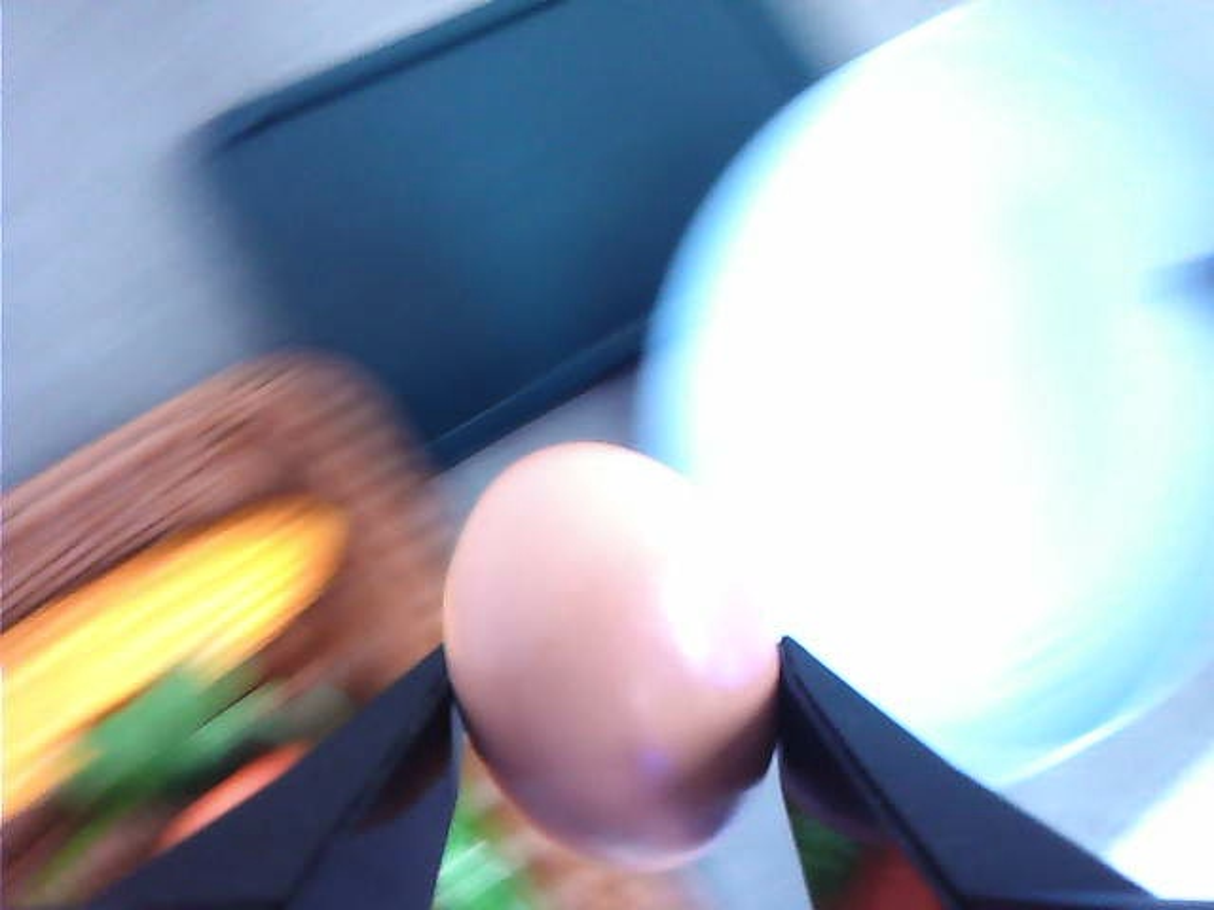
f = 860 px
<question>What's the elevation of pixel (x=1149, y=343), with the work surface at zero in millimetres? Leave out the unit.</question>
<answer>124</answer>
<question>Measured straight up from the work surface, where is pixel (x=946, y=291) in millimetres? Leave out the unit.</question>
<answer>128</answer>
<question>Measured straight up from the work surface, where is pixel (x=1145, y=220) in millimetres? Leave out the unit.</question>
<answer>138</answer>
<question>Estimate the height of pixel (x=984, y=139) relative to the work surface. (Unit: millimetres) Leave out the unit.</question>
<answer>146</answer>
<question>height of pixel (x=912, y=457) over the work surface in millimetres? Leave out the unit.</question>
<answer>116</answer>
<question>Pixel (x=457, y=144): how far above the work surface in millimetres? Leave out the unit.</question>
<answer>0</answer>
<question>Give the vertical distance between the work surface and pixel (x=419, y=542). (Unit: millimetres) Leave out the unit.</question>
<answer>53</answer>
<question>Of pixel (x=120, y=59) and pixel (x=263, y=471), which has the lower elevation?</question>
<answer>pixel (x=120, y=59)</answer>
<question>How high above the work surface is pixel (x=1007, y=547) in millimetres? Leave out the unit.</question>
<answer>108</answer>
